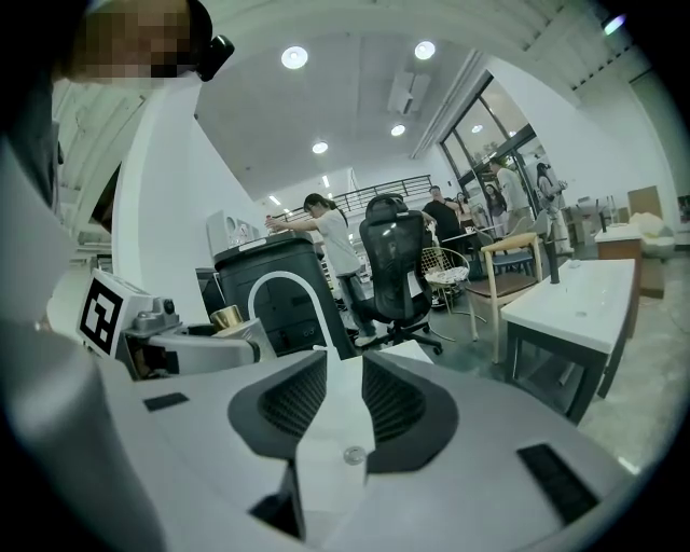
**Question:** How far into the scene is point (446, 143), counting from the camera?
**Answer:** The depth is 14.5 ft.

**Question:** does point (375, 133) exceed 9 ft in distance from the camera
Return a boolean.
**Answer:** True

**Question:** How far is point (446, 143) located from point (481, 361)?
**Answer:** About 22.9 ft.

